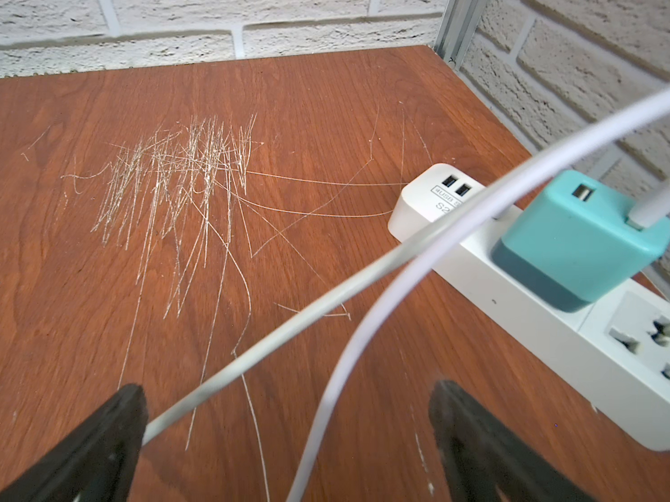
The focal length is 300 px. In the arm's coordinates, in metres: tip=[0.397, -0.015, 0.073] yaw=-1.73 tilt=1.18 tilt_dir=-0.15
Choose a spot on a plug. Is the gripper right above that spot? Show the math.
Plug: at (570, 248)
Going straight down, the gripper lands at: (295, 436)
Offset right in the picture ≈ 0.122 m
Offset up in the picture ≈ 0.058 m
Picture right, in the arm's axes = (cos(yaw), sin(yaw)) = (cos(-1.73), sin(-1.73)) = (-0.159, -0.987)
Picture up, in the arm's axes = (-sin(yaw), cos(yaw)) = (0.987, -0.159)
Move = offset right * picture right + offset up * picture up = 0.122 * (-0.159, -0.987) + 0.058 * (0.987, -0.159) = (0.038, -0.130) m
New position = tip + move = (0.397, -0.015) + (0.038, -0.130) = (0.435, -0.145) m
Length of the move = sqrt(0.038^2 + (-0.130)^2) = 0.135 m
Lined up (within 0.02 m)? 0.135 >= 0.02, so no
